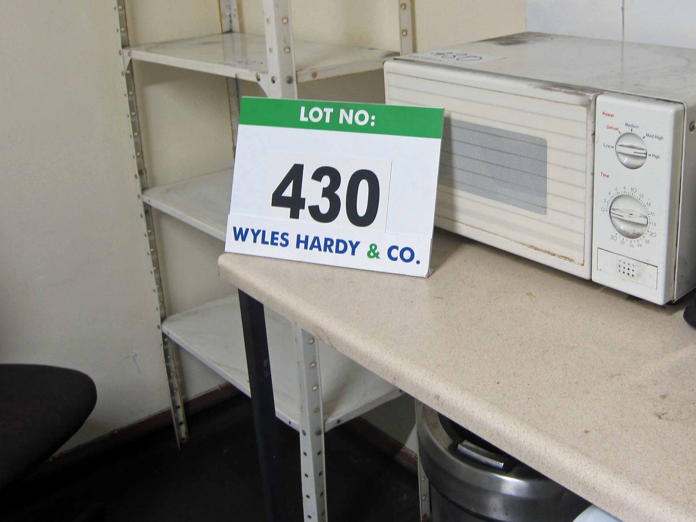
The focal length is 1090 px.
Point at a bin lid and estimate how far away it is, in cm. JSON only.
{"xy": [489, 477], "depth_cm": 148.5}
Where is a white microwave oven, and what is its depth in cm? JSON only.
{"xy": [592, 148], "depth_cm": 132.5}
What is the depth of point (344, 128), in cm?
151.7
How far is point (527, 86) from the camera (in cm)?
138.0
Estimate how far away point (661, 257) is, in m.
1.29
